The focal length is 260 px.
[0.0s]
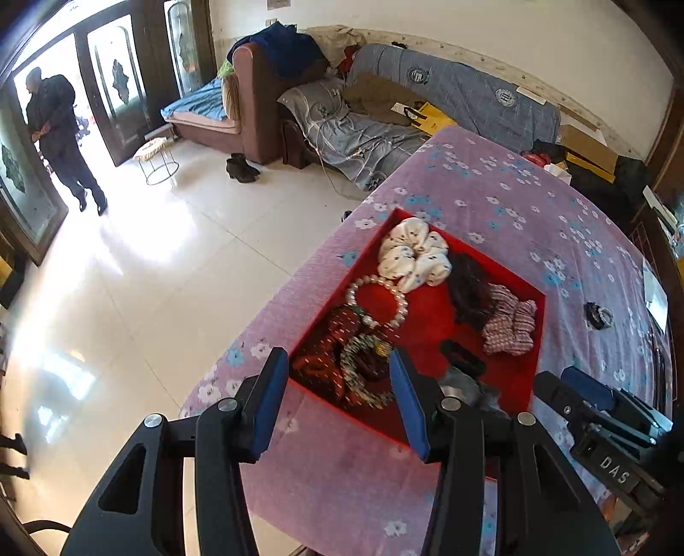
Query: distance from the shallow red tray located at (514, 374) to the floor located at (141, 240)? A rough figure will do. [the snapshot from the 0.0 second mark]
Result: approximately 1.9 m
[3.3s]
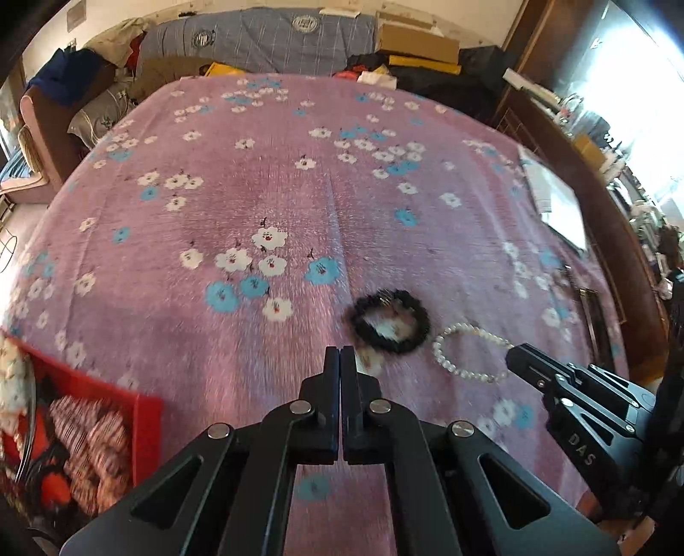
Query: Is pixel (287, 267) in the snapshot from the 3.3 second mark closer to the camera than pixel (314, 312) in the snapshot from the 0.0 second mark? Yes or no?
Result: yes
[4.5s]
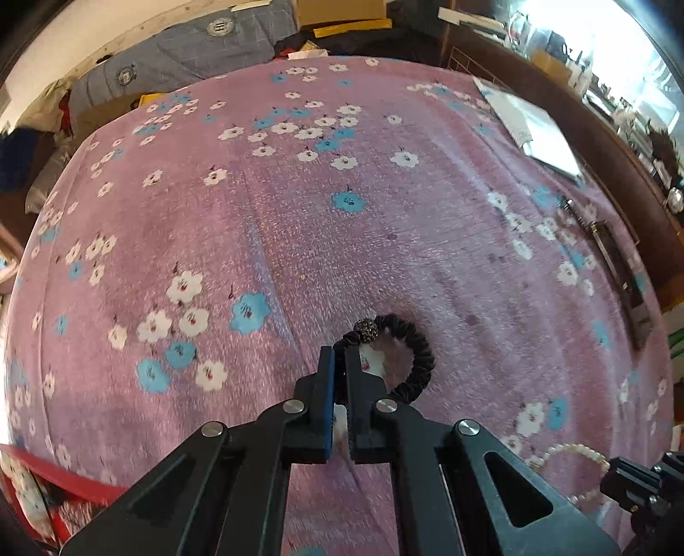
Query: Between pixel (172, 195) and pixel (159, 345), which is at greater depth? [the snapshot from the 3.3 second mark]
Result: pixel (172, 195)
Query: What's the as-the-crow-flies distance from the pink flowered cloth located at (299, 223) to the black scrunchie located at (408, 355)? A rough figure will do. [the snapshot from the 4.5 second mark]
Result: approximately 0.1 m
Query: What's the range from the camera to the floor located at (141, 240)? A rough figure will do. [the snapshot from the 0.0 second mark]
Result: approximately 1.4 m
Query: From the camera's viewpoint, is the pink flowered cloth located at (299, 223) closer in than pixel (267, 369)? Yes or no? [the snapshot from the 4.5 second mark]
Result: no
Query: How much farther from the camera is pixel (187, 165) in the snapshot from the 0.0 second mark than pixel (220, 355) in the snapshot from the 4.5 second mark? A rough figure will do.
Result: 1.7 m
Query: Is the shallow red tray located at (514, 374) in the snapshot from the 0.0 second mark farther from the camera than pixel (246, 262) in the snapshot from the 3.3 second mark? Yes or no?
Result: yes
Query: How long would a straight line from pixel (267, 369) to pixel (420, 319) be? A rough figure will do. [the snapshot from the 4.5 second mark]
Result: approximately 0.1 m
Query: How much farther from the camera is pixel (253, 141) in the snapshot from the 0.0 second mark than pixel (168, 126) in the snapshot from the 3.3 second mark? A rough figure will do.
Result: 1.3 m
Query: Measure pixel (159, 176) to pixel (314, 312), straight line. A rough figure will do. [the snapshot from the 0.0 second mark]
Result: approximately 2.3 m
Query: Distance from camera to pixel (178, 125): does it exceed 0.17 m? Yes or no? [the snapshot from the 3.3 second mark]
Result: yes
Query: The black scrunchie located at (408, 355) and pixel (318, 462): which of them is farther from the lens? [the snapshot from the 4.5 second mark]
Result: the black scrunchie located at (408, 355)
